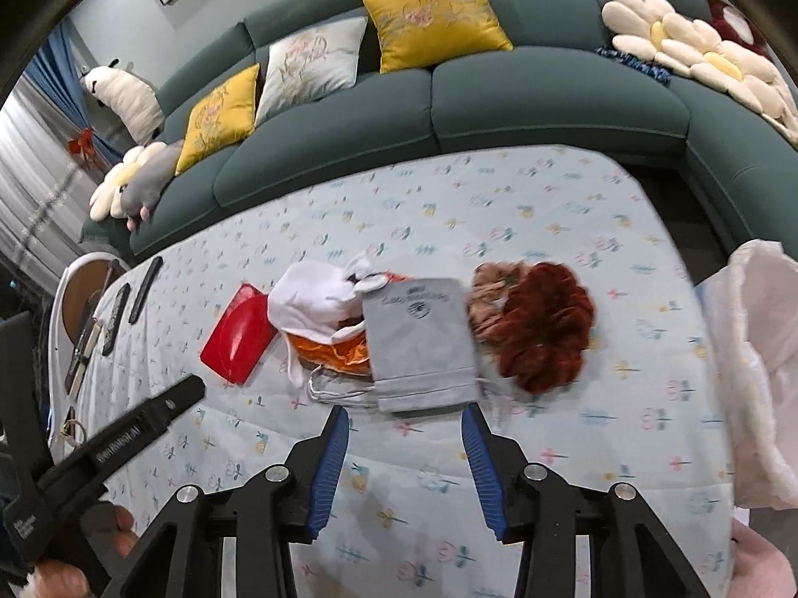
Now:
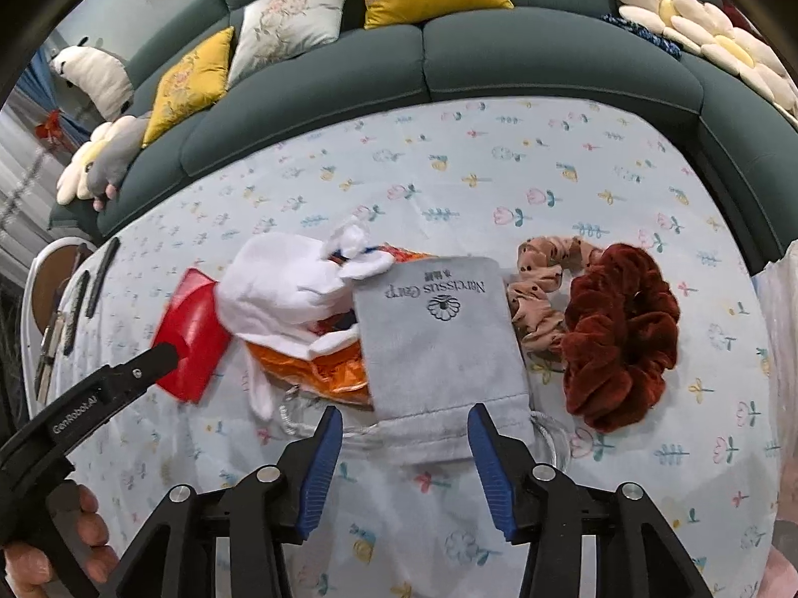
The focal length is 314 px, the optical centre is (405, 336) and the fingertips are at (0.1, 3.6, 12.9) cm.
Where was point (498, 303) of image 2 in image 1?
[458, 308]
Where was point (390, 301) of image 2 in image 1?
[384, 306]
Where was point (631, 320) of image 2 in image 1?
[552, 315]
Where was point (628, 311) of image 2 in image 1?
[550, 309]
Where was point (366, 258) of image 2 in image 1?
[370, 279]
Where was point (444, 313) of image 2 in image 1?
[419, 313]
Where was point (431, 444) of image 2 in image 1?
[408, 397]
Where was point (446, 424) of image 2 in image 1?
[418, 384]
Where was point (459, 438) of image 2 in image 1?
[427, 393]
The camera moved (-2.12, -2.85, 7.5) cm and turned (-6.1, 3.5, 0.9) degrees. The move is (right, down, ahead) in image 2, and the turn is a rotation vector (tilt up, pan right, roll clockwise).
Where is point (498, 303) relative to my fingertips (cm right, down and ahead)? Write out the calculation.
Match in image 1: (458, 308)
Lens distortion: small
Corrected for the turn = (458, 308) rotated by (6.1, -3.5, -0.9) degrees = (438, 274)
Shift in x = 438 - 498 = -60 px
Pixels from centre = 438 - 405 = 33 px
Depth = (focal length * move right - pixels from centre * move ahead) / shift = (314 * (-2.12) - 33 * 7.5) / (-60) = (-665.68 - 247.5) / (-60) = -913.18 / (-60) = 15.2 cm
Right of the camera ~ 4.7 cm
Down from the camera ~ -1.7 cm
From the fingertips = (right, down, depth) - fingertips = (4.7, -1.7, 15.2) - (0.1, 3.6, 12.9) = (4.6, -5.3, 2.3) cm
Would the fingertips close on that exact spot? no
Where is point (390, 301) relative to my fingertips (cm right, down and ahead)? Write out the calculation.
Match in image 1: (384, 306)
Lens distortion: small
Corrected for the turn = (384, 306) rotated by (6.1, -3.5, -0.9) degrees = (363, 272)
Shift in y = 272 - 301 = -29 px
Pixels from centre = 272 - 336 = -64 px
Depth = (focal length * move down - pixels from centre * move ahead) / shift = (314 * (-2.85) - (-64) * 7.5) / (-29) = (-894.9 - (-480)) / (-29) = -414.9 / (-29) = 14.3 cm
Right of the camera = (x - centre x) * depth / focal length = (390 - 405) * 14.3 / 314 = -0.7 cm
Down from the camera = (y - centre y) * depth / focal length = (301 - 336) * 14.3 / 314 = -1.6 cm
From the fingertips = (right, down, depth) - fingertips = (-0.7, -1.6, 14.3) - (0.1, 3.6, 12.9) = (-0.8, -5.2, 1.4) cm
Would the fingertips close on that exact spot? no
